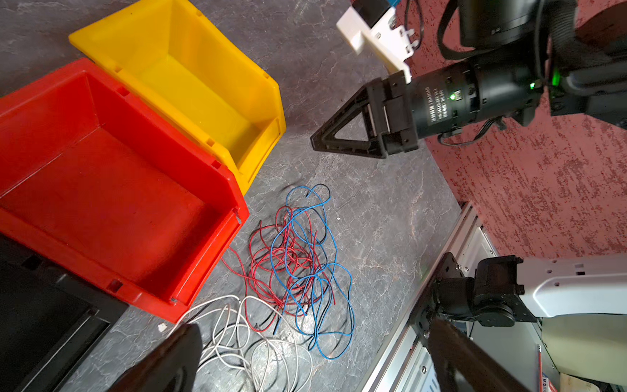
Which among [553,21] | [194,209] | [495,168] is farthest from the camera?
[495,168]

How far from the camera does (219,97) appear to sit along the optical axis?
1.091ft

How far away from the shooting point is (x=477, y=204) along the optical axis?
0.658 metres

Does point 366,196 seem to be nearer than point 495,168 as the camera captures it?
Yes

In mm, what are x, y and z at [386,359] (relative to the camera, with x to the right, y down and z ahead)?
(110, 232, 363)

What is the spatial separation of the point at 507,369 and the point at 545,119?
20.22 inches

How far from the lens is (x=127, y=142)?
0.816ft

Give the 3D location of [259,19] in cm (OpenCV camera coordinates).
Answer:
(-9.3, -28.8, 42.1)

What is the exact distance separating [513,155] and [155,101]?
701mm

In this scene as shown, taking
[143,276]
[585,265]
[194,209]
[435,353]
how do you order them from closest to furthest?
[435,353] < [143,276] < [194,209] < [585,265]

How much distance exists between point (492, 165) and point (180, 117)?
0.681 m

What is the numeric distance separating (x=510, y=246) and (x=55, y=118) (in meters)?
0.884

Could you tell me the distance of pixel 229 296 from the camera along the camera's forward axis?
10.65 inches

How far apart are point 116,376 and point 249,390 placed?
4.83 inches

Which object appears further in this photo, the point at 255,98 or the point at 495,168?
the point at 495,168

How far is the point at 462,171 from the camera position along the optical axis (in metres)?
0.649

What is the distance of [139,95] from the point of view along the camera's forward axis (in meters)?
0.207

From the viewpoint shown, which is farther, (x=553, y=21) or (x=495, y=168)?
(x=495, y=168)

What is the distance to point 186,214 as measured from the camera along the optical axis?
26.8cm

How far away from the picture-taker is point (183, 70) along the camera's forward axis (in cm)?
31.6

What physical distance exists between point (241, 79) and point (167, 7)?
3.62 inches

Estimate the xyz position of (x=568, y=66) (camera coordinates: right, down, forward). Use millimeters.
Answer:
(186, -89, 175)

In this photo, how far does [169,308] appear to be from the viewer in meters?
0.196
